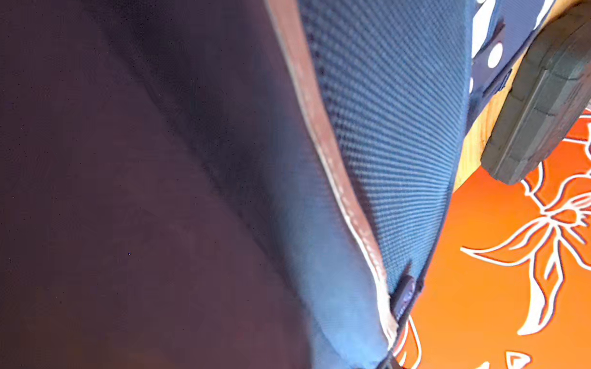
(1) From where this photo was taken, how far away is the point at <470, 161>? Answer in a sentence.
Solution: From where the picture was taken, the point at <470, 161> is about 56.6 centimetres away.
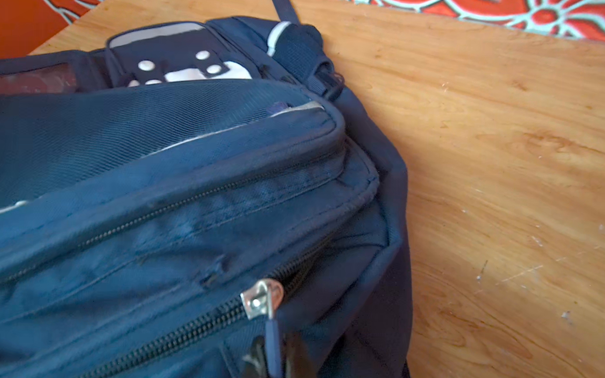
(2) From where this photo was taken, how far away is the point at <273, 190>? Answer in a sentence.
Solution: From where the picture was taken, the point at <273, 190> is about 16.0 centimetres away.
